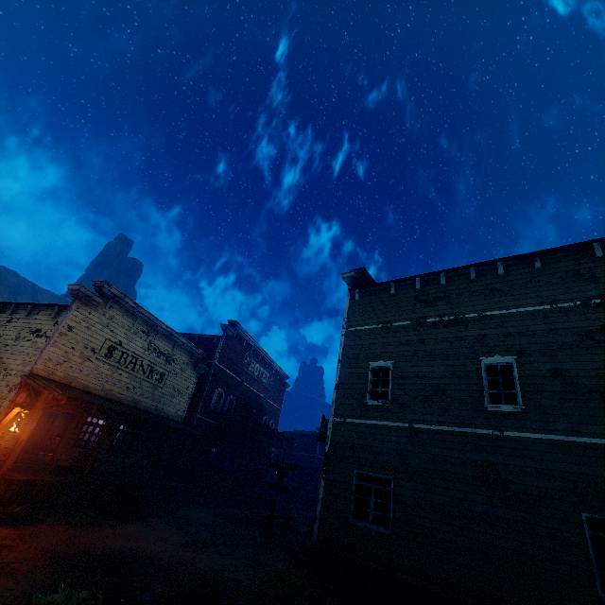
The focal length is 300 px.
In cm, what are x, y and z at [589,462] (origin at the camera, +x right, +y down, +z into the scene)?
(716, 400, 755)

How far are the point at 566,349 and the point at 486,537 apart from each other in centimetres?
574

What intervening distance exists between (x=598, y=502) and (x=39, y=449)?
23768 millimetres

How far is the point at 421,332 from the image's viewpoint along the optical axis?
11.9 meters

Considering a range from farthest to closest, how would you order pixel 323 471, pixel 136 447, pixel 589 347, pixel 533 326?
pixel 136 447
pixel 323 471
pixel 533 326
pixel 589 347

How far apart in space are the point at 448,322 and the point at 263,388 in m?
23.8

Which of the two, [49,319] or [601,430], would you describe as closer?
[601,430]

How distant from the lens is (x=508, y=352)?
32.2 ft

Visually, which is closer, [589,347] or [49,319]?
[589,347]

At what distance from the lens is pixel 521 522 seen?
25.3 feet

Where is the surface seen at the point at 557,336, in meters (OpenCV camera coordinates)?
(7.79, 1.03, 9.25)

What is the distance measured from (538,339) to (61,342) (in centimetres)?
1794

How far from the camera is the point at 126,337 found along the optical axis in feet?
51.9

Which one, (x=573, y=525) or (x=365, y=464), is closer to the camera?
(x=573, y=525)

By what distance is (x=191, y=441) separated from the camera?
2109 cm

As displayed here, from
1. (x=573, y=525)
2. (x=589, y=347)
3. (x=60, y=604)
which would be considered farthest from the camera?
(x=589, y=347)

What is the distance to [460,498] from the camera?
28.3ft

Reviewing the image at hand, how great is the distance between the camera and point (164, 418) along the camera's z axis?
17641mm

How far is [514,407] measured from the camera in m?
8.92

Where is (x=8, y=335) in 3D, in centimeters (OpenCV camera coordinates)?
(-1297, 144, 1332)

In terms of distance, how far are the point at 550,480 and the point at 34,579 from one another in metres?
12.1

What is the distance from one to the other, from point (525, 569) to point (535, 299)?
7.54m

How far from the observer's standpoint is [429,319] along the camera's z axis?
11.9 meters
